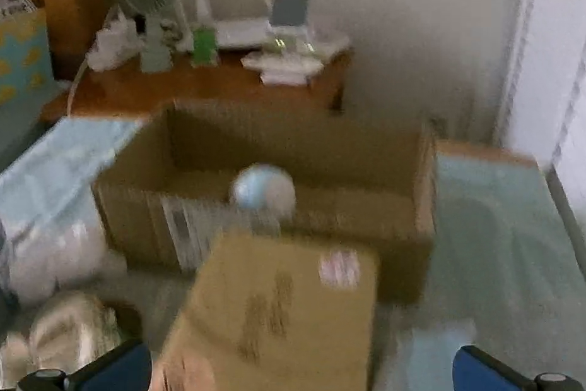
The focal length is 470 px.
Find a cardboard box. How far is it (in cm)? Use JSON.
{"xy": [262, 371], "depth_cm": 19.8}
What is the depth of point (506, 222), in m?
0.37
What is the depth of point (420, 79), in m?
0.95
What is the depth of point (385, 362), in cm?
24.3
